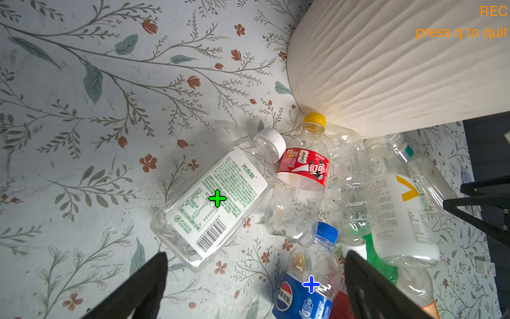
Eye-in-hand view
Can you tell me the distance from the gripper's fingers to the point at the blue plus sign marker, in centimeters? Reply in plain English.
The point at the blue plus sign marker is 14.1 cm away.

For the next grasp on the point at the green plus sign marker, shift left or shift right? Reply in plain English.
Pretty sure it's left.

